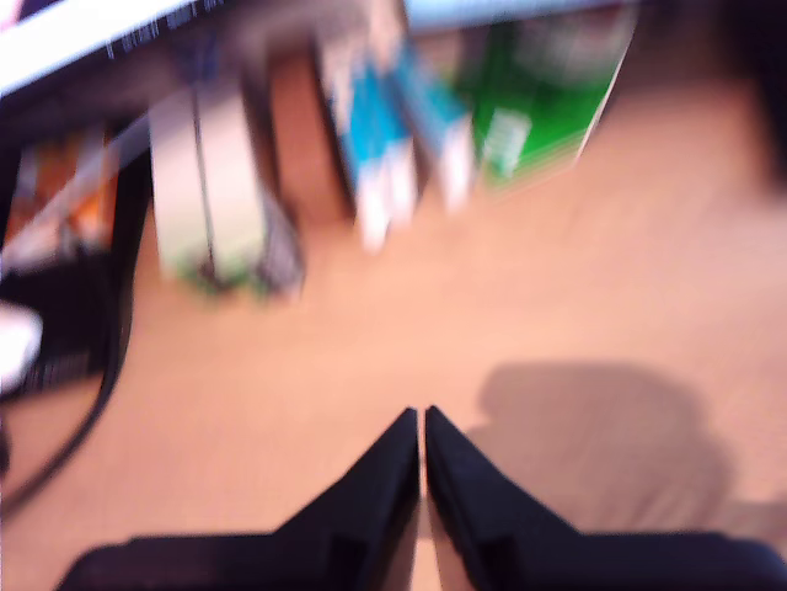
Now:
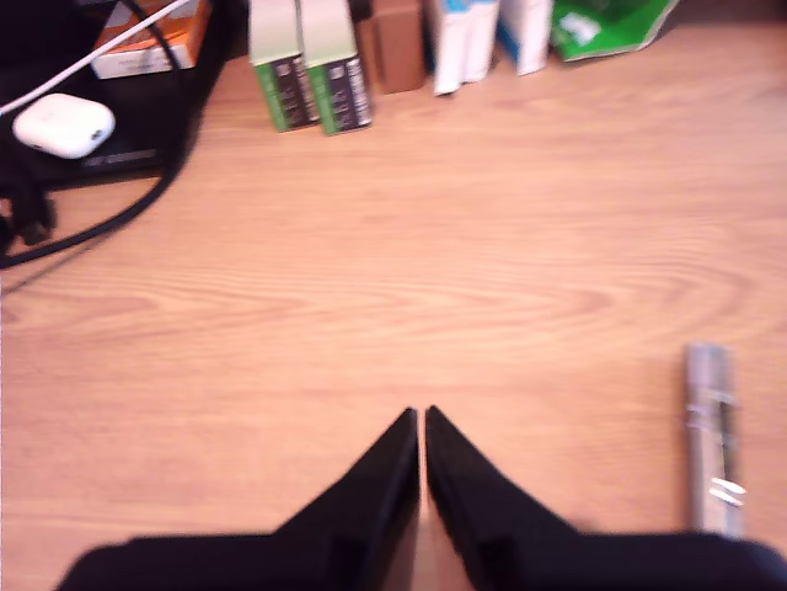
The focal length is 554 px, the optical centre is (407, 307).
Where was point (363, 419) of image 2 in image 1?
out of view
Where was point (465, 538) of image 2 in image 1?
on the gripper
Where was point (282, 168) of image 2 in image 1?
[222, 351]
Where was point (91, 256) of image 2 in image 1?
[49, 497]
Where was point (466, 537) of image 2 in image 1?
on the gripper
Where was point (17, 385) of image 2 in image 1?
out of view
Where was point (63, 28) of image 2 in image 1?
out of view
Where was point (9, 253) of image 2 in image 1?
out of view
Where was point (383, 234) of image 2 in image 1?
[333, 439]
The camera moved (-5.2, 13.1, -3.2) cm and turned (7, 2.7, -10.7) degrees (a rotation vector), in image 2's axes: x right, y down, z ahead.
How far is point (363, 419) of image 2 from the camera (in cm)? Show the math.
In image 1: out of view, so can't triangulate
Estimated depth ≈ 23.4 cm
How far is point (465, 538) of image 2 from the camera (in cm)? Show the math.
In image 1: it moves with the camera, so can't triangulate
Estimated depth ≈ 8.2 cm
